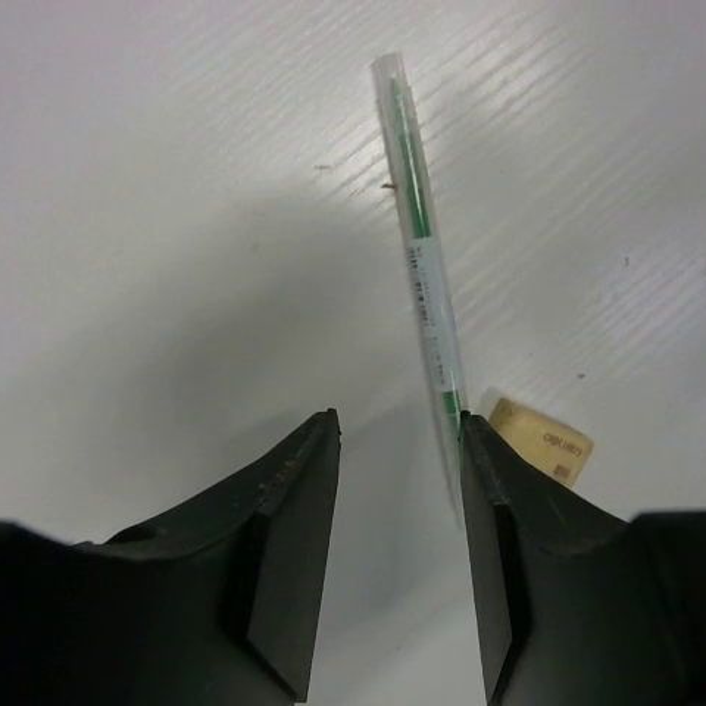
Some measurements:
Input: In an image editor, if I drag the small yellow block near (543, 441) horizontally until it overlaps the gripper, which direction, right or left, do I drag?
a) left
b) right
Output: a) left
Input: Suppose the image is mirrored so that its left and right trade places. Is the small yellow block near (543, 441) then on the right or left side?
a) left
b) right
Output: a) left
